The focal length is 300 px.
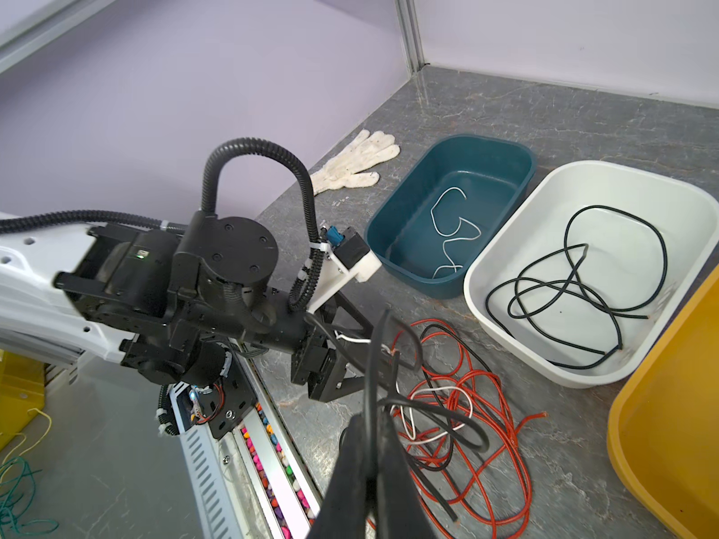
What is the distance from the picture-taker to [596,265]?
35.4cm

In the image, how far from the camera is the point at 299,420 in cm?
40.1

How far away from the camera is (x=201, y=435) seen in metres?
0.44

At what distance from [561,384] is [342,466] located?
12.43 inches

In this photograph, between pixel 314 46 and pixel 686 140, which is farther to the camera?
pixel 314 46

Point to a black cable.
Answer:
(370,364)

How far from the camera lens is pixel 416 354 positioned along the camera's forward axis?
14.80 inches

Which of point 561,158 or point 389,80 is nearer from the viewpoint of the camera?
point 561,158

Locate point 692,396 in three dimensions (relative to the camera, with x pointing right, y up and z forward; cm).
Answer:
(30.1, -10.8, 26.7)

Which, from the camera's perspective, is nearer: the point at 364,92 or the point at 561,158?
the point at 561,158

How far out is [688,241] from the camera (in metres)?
0.30

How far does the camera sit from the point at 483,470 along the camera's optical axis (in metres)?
0.30

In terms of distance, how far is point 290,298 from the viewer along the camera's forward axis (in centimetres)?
30.4

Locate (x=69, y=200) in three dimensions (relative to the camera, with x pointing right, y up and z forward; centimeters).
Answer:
(-49.9, 11.2, 53.3)

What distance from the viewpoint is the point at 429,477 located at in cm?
31.6

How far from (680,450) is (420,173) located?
406 mm

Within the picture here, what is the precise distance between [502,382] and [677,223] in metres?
0.25

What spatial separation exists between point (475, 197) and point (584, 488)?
0.35 metres
